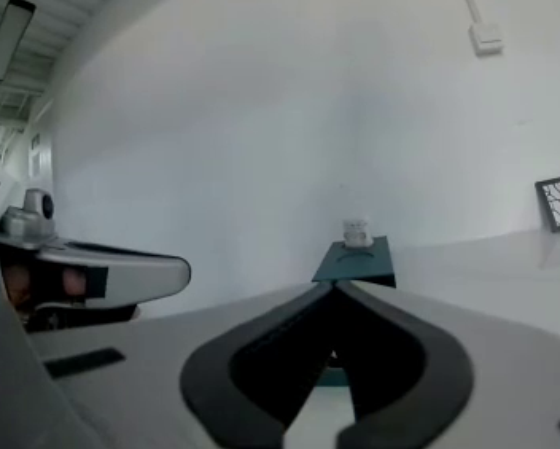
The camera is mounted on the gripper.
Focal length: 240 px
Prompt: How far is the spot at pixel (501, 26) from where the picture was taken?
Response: 35.4 centimeters.

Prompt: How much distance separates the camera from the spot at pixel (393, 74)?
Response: 54.7 centimeters.

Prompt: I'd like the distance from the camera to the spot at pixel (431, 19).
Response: 44.8 centimeters.

